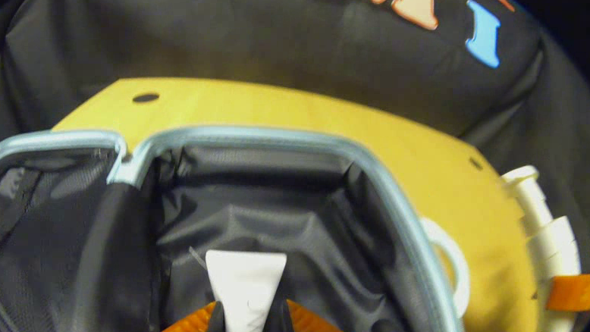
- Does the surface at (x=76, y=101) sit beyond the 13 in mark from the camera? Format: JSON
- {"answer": true}
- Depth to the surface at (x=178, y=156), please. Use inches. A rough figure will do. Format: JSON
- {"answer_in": 8}
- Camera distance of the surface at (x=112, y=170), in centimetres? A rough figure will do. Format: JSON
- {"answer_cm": 14}
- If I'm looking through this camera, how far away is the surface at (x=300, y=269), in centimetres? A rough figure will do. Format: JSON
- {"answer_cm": 18}
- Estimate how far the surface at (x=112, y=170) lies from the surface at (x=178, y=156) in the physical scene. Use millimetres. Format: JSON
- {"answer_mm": 68}
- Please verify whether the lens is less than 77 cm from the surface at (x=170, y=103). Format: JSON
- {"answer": true}
